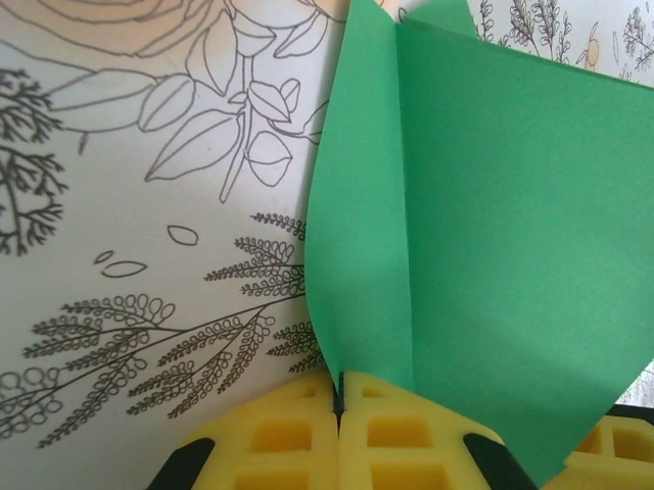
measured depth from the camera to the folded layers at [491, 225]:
89 mm
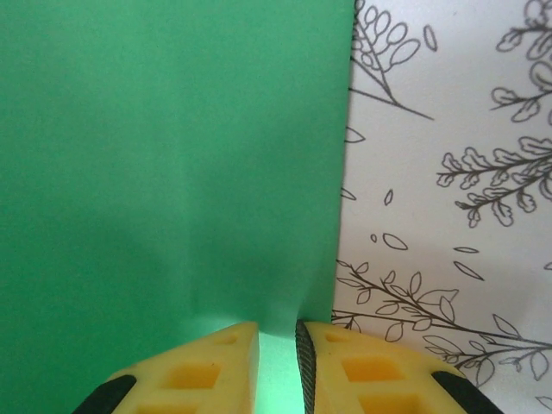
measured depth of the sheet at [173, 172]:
89 mm
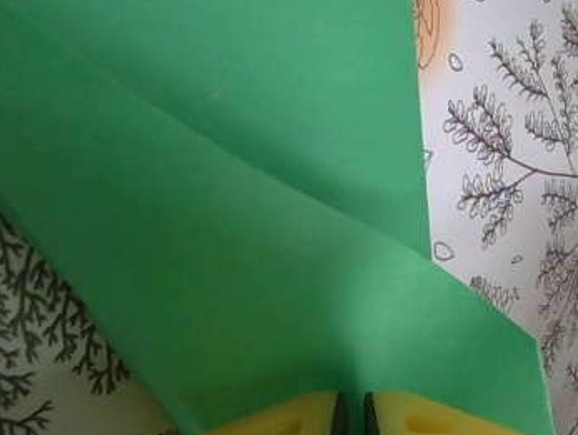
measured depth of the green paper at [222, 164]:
79 mm
